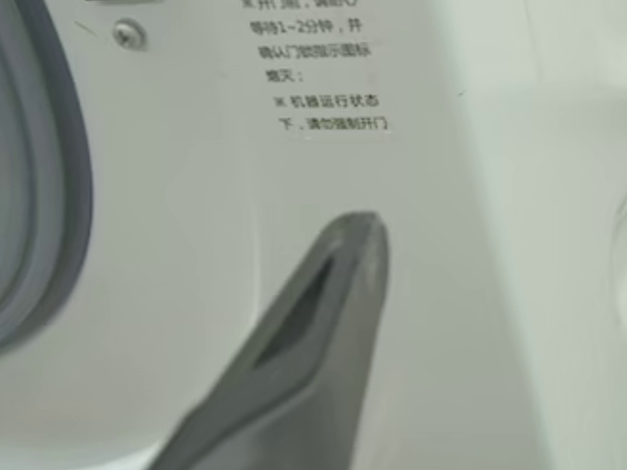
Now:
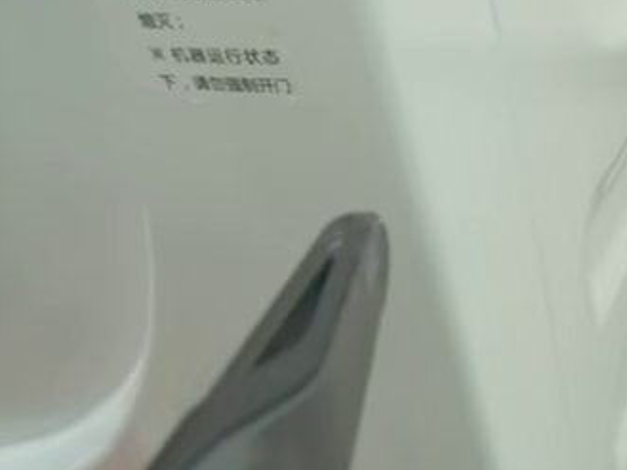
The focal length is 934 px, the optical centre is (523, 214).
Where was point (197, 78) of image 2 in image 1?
[310, 120]
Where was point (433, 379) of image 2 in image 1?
[496, 369]
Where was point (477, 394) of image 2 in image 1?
[534, 381]
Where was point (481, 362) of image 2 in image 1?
[536, 353]
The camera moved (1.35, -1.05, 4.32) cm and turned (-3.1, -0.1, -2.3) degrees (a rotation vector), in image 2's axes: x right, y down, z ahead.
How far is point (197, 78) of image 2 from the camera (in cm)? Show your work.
Match in image 1: (310, 120)
Lens distortion: small
Without the rotation = (310, 120) rotated by (3.1, 0.1, 2.3) degrees = (315, 60)
Parallax in x = 315 − 197 = 118 px
Pixels from centre = 315 − 523 = -208 px
Depth = (focal length × move right − pixels from centre × move ahead) / parallax = (934 × 1.35 − (-208) × 4.32) / 118 = (1260.9 − (-898.56)) / 118 = 2159.46 / 118 = 18.3 cm
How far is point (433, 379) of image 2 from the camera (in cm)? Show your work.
Match in image 1: (496, 369)
Lens distortion: small
Without the rotation = (496, 369) rotated by (3.1, 0.1, 2.3) degrees = (493, 316)
Parallax in y = 316 − 379 = -63 px
Pixels from centre = 316 − 214 = 102 px
Depth = (focal length × move down − pixels from centre × move ahead) / parallax = (934 × (-1.05) − 102 × 4.32) / (-63) = (-980.7 − 440.64) / (-63) = -1421.34 / (-63) = 22.6 cm
